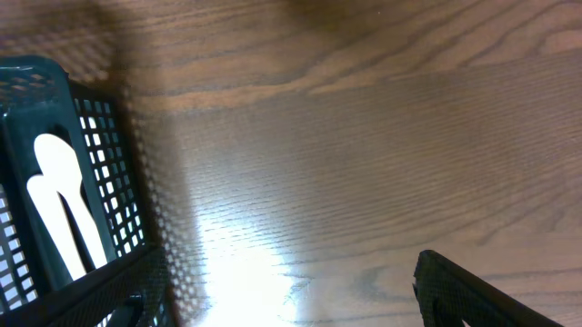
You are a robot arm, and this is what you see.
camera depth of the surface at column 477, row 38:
27.1 cm
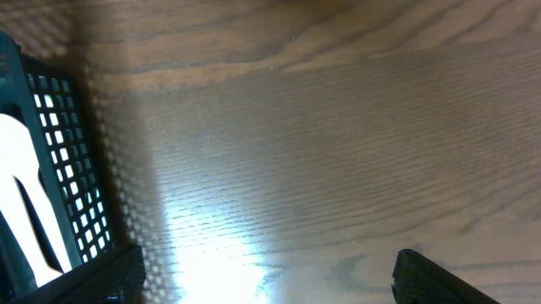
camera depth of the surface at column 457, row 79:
27.7 cm
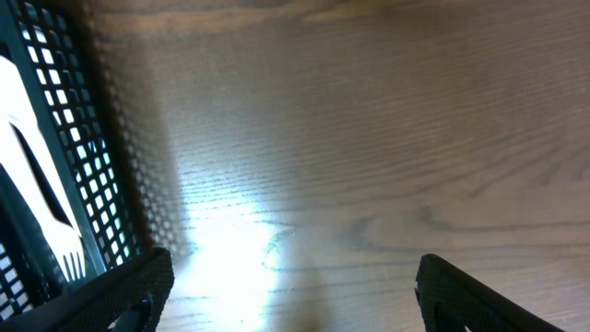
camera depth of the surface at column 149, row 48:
23.3 cm
